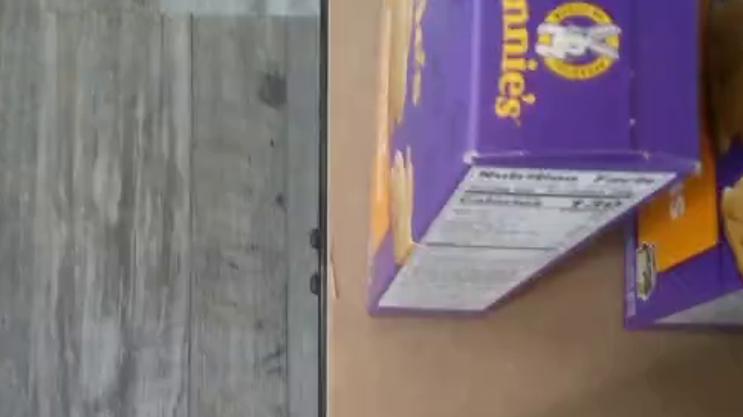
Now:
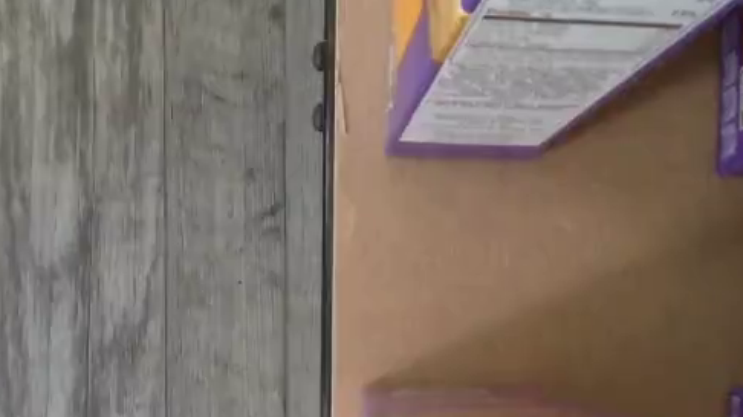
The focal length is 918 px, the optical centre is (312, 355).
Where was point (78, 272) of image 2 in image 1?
[117, 405]
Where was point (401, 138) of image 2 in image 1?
[379, 303]
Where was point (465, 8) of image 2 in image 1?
[414, 238]
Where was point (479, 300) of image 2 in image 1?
out of view
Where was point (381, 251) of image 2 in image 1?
[365, 389]
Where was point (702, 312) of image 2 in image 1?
out of view
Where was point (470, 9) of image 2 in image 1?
[418, 240]
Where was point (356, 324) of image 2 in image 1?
out of view
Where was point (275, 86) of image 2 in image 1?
[279, 256]
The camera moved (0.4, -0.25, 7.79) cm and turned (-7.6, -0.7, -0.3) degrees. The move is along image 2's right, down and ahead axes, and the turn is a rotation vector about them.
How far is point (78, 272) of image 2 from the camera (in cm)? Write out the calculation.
In image 1: (117, 405)
Lens distortion: small
Without the rotation = (117, 405) rotated by (7.6, 0.7, 0.3) degrees = (128, 282)
Parallax in x = 128 - 78 = 50 px
Pixels from centre = 128 - 312 = -184 px
Depth = (focal length * move right - pixels from centre * move ahead) / parallax = (918 * 0.4 - (-184) * 7.79) / 50 = (367.2 - (-1433.36)) / 50 = 1800.56 / 50 = 36.0 cm
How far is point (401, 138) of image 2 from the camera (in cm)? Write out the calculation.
In image 1: (379, 303)
Lens distortion: small
Without the rotation = (379, 303) rotated by (7.6, 0.7, 0.3) degrees = (392, 179)
Parallax in y = 179 - 138 = 41 px
Pixels from centre = 179 - 355 = -176 px
Depth = (focal length * move down - pixels from centre * move ahead) / parallax = (918 * (-0.25) - (-176) * 7.79) / 41 = (-229.5 - (-1371.04)) / 41 = 1141.54 / 41 = 27.8 cm
